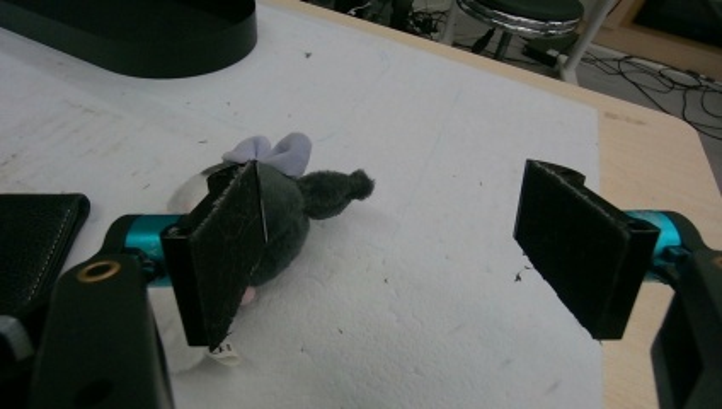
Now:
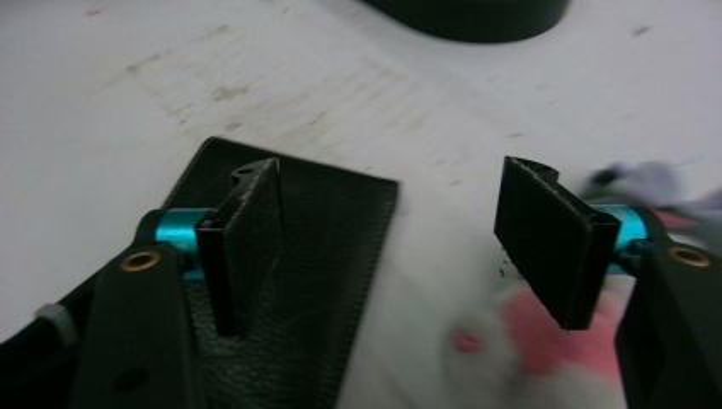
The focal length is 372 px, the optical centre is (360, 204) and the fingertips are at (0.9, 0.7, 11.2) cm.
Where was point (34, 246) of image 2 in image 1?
out of view
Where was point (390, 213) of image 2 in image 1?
[79, 222]
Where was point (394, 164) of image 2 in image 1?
[88, 183]
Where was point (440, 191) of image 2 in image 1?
[131, 196]
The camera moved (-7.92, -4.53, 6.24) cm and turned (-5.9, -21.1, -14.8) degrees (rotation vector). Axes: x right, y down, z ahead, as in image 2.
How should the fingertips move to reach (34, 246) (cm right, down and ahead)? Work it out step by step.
Match in image 1: out of view, so can't triangulate
Estimated depth ≈ 16.9 cm
Right of the camera ≈ -15.0 cm
Down from the camera ≈ 1.9 cm
Offset = (right, down, depth) - fingertips = (-15.0, 1.9, 16.9) - (0.9, 0.7, 11.2) = (-15.9, 1.2, 5.7) cm
Is that point where the fingertips would close? no
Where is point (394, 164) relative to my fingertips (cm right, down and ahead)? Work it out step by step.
Match in image 1: (88, 183)
Lens distortion: small
Corrected for the turn = (88, 183) rotated by (5.9, 21.1, 14.8) degrees = (272, 108)
Parallax in x = 272 - 394 = -122 px
Pixels from centre = 272 - 360 = -88 px
Depth = (focal length · move right - pixels from centre · move ahead) / parallax = (372 · (-7.92) - (-88) · 6.24) / (-122) = (-2946.24 - (-549.12)) / (-122) = -2397.12 / (-122) = 19.6 cm
Right of the camera = (x - centre x) · depth / focal length = (394 - 360) · 19.6 / 372 = 1.8 cm
Down from the camera = (y - centre y) · depth / focal length = (164 - 204) · 19.6 / 372 = -2.1 cm
Offset = (right, down, depth) - fingertips = (1.8, -2.1, 19.6) - (0.9, 0.7, 11.2) = (0.9, -2.8, 8.4) cm
Is that point where the fingertips would close? no
